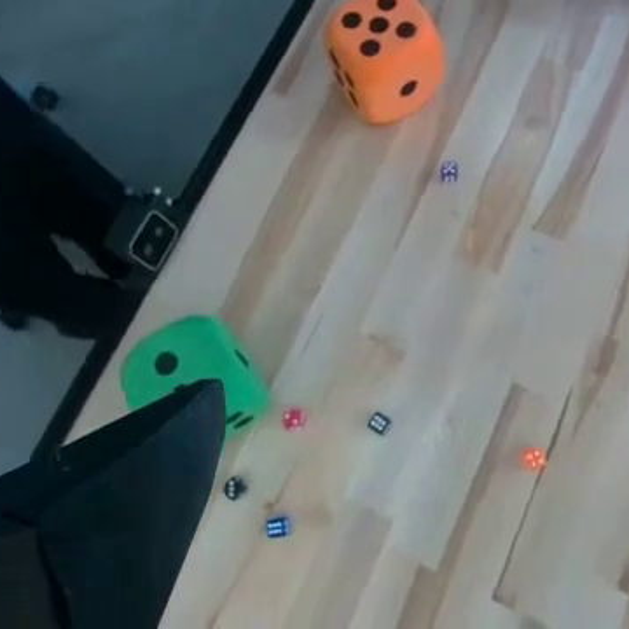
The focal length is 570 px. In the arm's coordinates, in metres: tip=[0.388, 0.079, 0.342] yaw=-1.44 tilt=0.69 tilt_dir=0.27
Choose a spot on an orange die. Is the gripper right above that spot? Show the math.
Orange die: at (383, 35)
Going straight down, the gripper lands at: (457, 479)
Gap right in the image ~ -0.045 m
Gap up in the image ~ 0.339 m
Image right, in the arm's axes = (cos(yaw), sin(yaw)) = (cos(-1.44), sin(-1.44)) = (0.130, -0.991)
Image up, in the arm's axes = (-sin(yaw), cos(yaw)) = (0.991, 0.130)
Move = gap right * image right + gap up * image up = -0.045 * (0.130, -0.991) + 0.339 * (0.991, 0.130) = (0.330, 0.089) m
New position = tip + move = (0.388, 0.079) + (0.330, 0.089) = (0.718, 0.168) m
Length of the move = sqrt(0.330**2 + 0.089**2) = 0.342 m
Lined up (within 0.02 m)? 0.342 >= 0.02, so no
